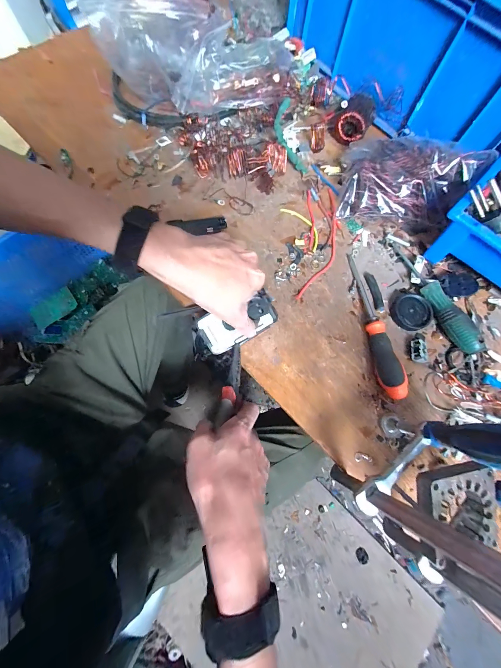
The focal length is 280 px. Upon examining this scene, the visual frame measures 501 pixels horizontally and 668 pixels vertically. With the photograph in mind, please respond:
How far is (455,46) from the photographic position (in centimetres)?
38.1

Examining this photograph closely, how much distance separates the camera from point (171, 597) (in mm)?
831

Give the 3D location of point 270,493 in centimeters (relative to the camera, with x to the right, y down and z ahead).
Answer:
(3.3, 27.1, 47.0)

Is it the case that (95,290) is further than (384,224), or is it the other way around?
(95,290)

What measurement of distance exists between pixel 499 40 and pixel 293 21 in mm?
366

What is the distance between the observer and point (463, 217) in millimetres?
354

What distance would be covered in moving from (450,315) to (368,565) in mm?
947

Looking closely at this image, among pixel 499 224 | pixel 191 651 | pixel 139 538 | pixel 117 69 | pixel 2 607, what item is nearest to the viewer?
pixel 2 607

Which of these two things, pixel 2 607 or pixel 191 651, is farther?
pixel 191 651

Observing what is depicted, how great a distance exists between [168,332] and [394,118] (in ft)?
1.903

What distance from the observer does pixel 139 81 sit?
1.548 ft

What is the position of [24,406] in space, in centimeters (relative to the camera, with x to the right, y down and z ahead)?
(-36.1, 11.6, 44.2)

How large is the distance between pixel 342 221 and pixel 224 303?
273 mm

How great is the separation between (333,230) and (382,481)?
0.353m

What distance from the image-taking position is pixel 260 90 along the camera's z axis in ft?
1.546

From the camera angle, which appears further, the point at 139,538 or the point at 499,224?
the point at 139,538

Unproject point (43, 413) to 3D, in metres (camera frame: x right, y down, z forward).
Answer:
(-0.330, 0.127, 0.440)

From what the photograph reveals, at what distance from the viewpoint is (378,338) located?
14.53 inches

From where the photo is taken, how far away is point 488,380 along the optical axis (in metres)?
0.363

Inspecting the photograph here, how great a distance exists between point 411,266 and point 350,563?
985 millimetres

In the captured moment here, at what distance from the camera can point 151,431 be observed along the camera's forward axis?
481mm

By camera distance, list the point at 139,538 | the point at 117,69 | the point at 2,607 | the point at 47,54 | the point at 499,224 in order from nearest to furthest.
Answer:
the point at 2,607 → the point at 499,224 → the point at 139,538 → the point at 117,69 → the point at 47,54

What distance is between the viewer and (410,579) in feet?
2.968
